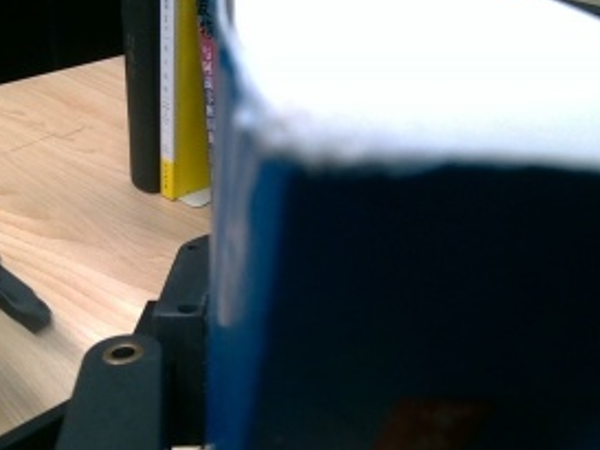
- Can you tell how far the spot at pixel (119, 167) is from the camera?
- 45.5 centimetres
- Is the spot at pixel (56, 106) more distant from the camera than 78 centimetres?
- No
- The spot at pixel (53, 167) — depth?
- 43.6 centimetres
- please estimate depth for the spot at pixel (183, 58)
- 35.0 centimetres
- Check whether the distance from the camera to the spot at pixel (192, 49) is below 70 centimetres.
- Yes
